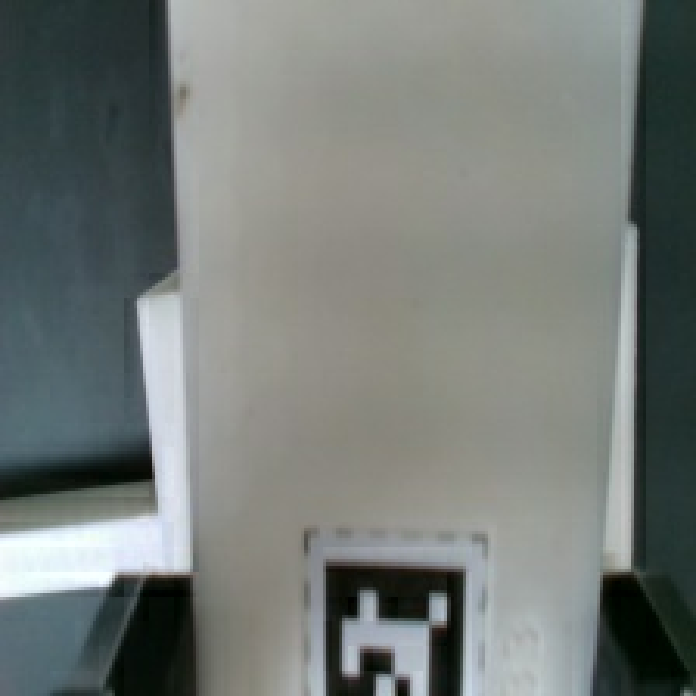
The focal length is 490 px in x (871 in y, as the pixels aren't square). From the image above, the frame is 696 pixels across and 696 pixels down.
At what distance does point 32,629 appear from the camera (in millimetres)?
286

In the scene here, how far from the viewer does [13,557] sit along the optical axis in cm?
26.3

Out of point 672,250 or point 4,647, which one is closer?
point 672,250

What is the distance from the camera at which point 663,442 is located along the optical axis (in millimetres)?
251

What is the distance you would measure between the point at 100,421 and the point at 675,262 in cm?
30.4

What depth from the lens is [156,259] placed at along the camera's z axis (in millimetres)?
261

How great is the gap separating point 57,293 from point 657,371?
0.314 m

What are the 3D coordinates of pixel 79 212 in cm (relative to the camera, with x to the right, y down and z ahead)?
(-14.5, -3.9, 26.1)

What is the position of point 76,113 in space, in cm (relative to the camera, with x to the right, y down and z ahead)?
(-14.3, -6.7, 25.5)

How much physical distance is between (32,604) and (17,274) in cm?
10.7

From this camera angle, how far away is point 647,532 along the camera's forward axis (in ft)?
0.845

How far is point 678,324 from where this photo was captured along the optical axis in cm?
24.3

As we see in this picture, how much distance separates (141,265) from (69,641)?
0.442ft

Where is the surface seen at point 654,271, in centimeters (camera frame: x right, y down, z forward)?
(14.7, -1.9, 24.1)

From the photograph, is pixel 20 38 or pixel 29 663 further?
pixel 29 663

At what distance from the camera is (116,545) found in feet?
0.860

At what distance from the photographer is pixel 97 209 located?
26.0cm

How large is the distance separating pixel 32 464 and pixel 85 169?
0.102m

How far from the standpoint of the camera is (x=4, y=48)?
25.3 cm

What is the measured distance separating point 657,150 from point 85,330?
11.68 inches
